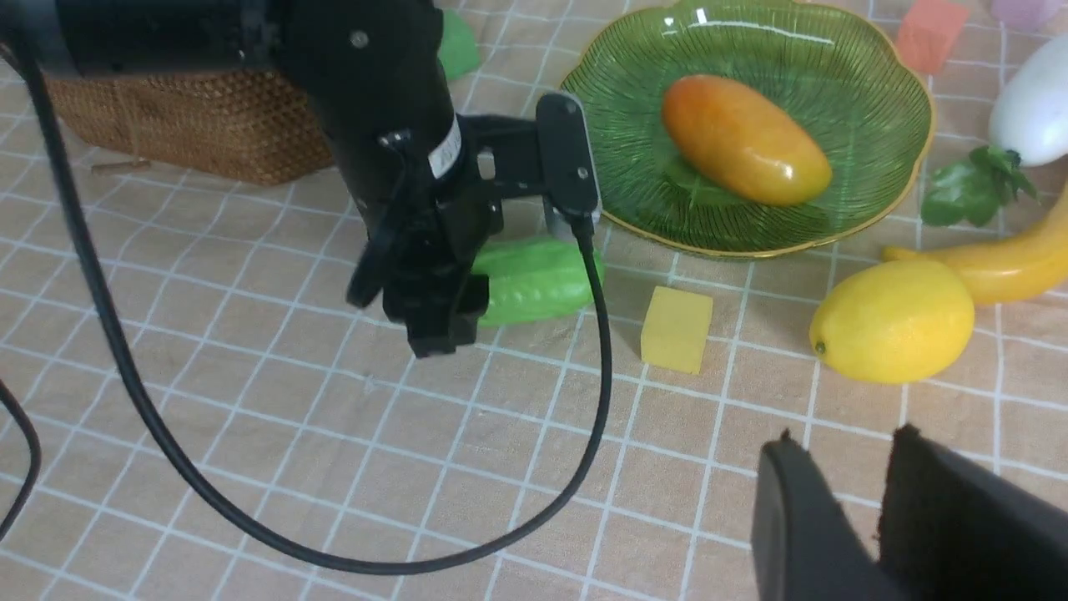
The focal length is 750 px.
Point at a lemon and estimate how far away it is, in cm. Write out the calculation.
Pixel: (895, 315)
Edge pixels: (881, 263), (903, 382)
Size in the image = √((903 − 881)² + (382 − 263)²) = 121 px
True size ≈ 6.5 cm
Depth = focal length × true size / size in the image = 750 × 6.5 / 121 = 40.3 cm
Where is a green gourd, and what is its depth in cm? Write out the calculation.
Pixel: (536, 268)
Edge pixels: (526, 240), (537, 320)
Size in the image = √((537 − 526)² + (320 − 240)²) = 81 px
True size ≈ 4.8 cm
Depth = focal length × true size / size in the image = 750 × 4.8 / 81 = 44.4 cm
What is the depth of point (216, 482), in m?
0.454
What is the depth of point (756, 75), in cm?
57.6
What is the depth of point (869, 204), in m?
0.485
